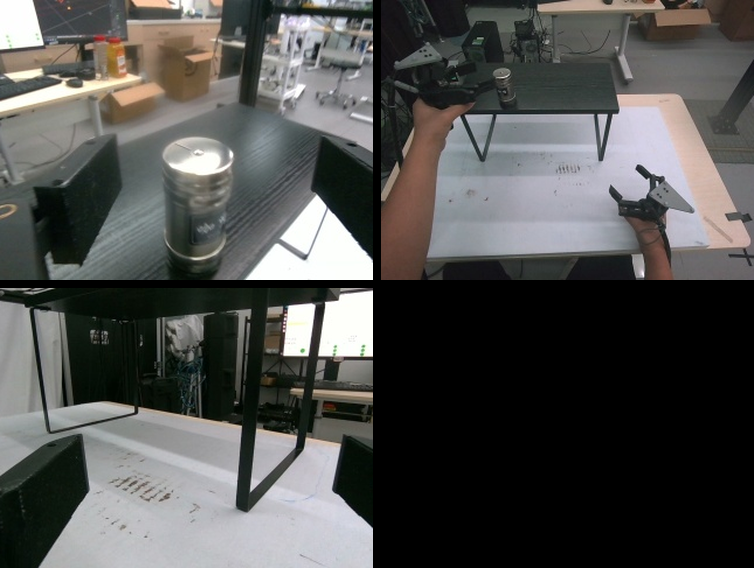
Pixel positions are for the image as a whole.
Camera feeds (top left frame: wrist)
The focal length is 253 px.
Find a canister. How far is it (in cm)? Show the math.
Location: (196, 204)
Opposite edges: (166, 206), (225, 206)
Size in pixels = 225 - 166 = 59 px
True size ≈ 3.4 cm
Distance from the camera = focal length * true size / size in pixels = 253 * 3.4 / 59 = 14.6 cm
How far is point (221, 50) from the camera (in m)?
3.366
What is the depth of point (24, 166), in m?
1.685
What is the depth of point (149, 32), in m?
2.606
